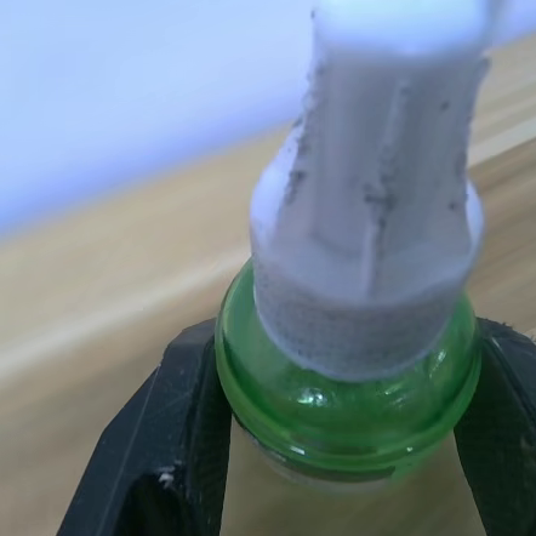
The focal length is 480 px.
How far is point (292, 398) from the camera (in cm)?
6.4
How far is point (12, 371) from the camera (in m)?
0.13
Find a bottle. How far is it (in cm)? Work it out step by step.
Pixel: (348, 342)
Edges: (251, 240), (479, 247)
Size in the image = √((479 − 251)² + (247 − 240)²) = 228 px
Actual size ≈ 2.7 cm
Depth = focal length × actual size ÷ size in the image = 480 × 2.7 ÷ 228 = 5.7 cm
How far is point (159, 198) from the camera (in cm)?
17.2
